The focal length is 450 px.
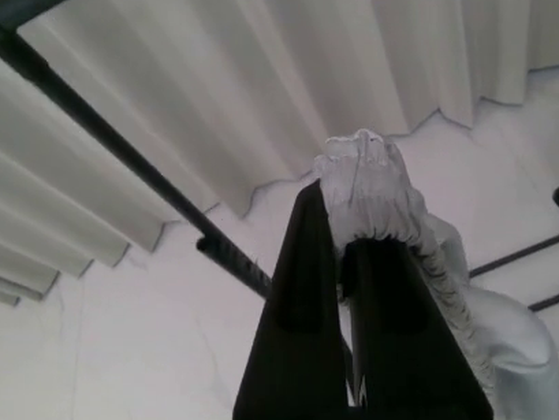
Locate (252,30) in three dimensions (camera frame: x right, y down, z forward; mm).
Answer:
(-67, -449, 1104)

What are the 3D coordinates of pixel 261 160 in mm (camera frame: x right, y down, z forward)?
(-58, -167, 1501)

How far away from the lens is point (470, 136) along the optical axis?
1398mm

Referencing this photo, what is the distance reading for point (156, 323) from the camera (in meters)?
1.517

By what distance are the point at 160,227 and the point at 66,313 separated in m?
0.477

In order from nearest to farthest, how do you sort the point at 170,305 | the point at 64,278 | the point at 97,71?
the point at 97,71 < the point at 170,305 < the point at 64,278

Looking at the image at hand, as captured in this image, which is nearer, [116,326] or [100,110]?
[100,110]

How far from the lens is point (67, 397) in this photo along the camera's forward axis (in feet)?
4.972

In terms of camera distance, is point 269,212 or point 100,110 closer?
point 100,110

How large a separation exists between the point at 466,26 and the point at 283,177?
0.737m

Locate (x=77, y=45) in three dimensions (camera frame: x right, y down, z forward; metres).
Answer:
(-0.455, -0.370, 1.005)

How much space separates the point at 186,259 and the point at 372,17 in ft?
3.289

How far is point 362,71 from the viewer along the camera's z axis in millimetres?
1268

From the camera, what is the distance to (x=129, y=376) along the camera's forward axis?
1.458 metres

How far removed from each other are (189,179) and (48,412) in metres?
0.919

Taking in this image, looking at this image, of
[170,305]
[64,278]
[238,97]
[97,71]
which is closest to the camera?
[97,71]

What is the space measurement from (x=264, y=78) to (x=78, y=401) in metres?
1.208

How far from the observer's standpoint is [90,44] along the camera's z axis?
1.017 m

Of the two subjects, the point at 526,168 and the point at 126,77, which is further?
the point at 526,168

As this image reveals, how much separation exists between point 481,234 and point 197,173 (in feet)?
2.830

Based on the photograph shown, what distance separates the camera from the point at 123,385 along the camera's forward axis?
1.454 m

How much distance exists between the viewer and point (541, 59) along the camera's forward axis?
4.434ft

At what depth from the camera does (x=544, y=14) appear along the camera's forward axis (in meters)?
1.201
